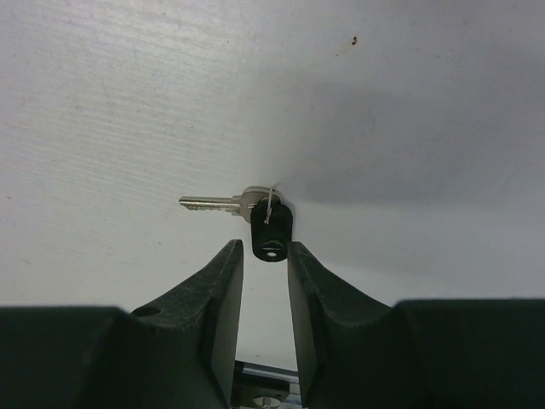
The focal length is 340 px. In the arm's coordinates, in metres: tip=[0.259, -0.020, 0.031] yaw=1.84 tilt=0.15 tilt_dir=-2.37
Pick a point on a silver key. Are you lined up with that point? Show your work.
Silver key: pixel (241, 204)
Where the gripper would land: (268, 210)
Offset right in the picture ≈ -0.014 m
Offset up in the picture ≈ -0.002 m
Picture right, in the arm's axes = (cos(yaw), sin(yaw)) = (cos(1.84), sin(1.84)) = (-0.266, 0.964)
Picture up, in the arm's axes = (-sin(yaw), cos(yaw)) = (-0.964, -0.266)
Move = offset right × picture right + offset up × picture up = -0.014 × (-0.266, 0.964) + (-0.002) × (-0.964, -0.266) = (0.006, -0.013) m
Goal = tip + move = (0.259, -0.020) + (0.006, -0.013) = (0.265, -0.033) m
Distance to move = √(0.006² + (-0.013)²) = 0.014 m
Lined up (within 0.02 m)? 0.014 < 0.02, so yes
